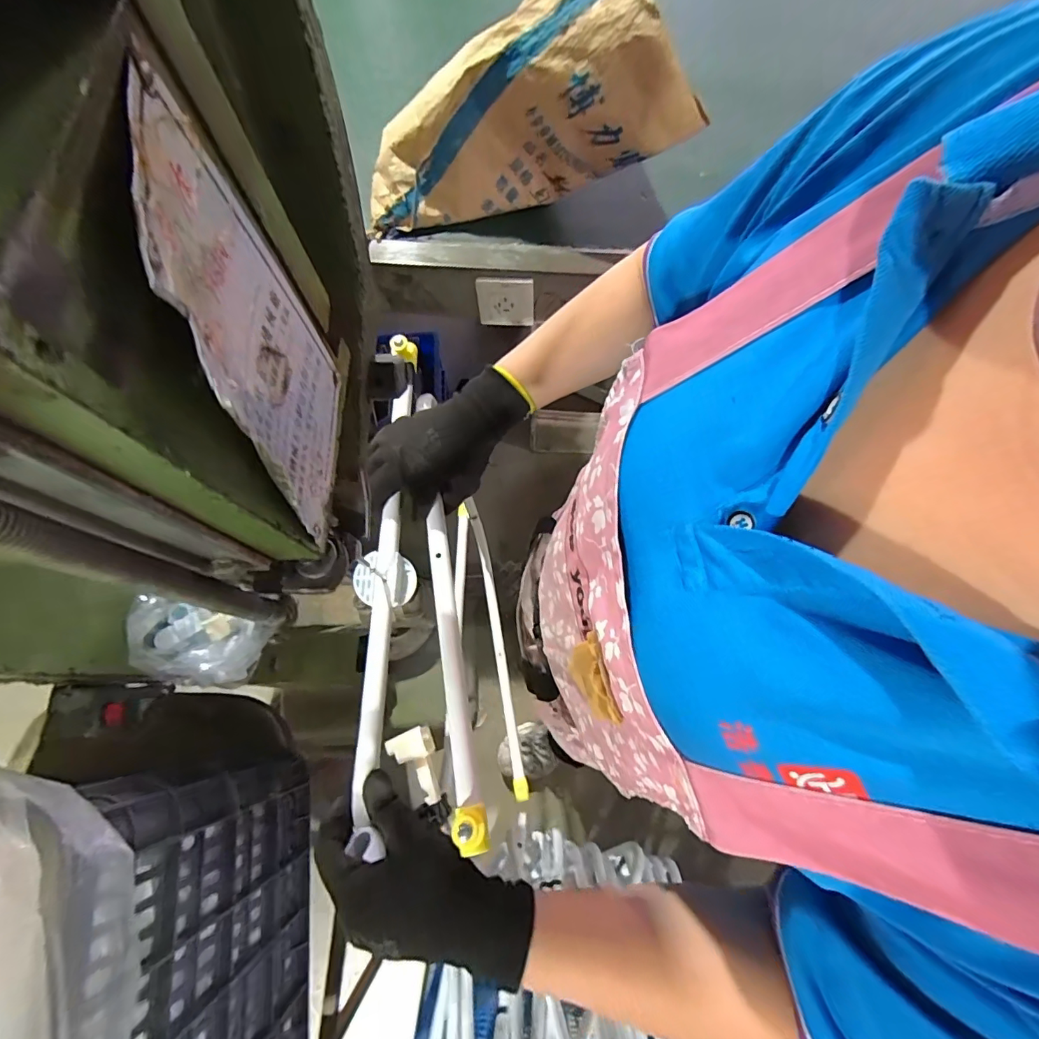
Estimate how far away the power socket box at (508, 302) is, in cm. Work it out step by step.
Opposite edges: (476, 302), (534, 302)
True span ≈ 9.2 cm
Apparent span = 534 − 476 = 58 px
Focal length ≈ 480 px
Distance = focal length × true span ÷ apparent span = 480 × 9.2 ÷ 58 = 76.1 cm
